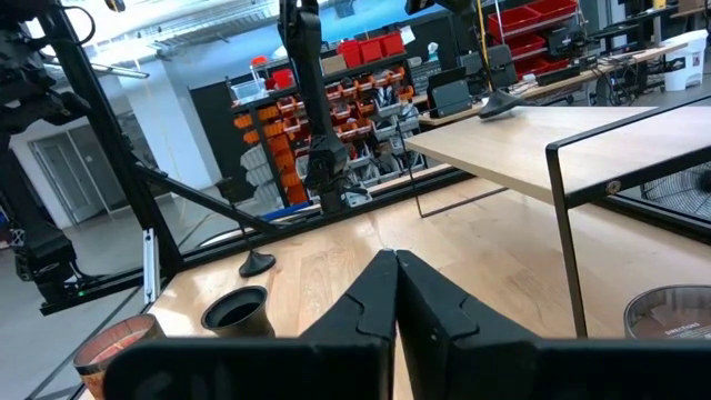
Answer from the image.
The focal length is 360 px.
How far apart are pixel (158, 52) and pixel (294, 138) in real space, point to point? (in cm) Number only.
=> 272.6
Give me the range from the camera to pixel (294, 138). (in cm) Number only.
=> 258.6
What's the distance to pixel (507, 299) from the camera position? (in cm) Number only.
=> 38.0
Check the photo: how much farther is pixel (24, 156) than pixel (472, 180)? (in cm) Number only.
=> 324.8
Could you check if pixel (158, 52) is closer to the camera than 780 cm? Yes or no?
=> Yes
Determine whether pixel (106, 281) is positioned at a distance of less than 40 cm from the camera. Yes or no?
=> No
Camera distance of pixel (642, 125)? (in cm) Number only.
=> 31.9
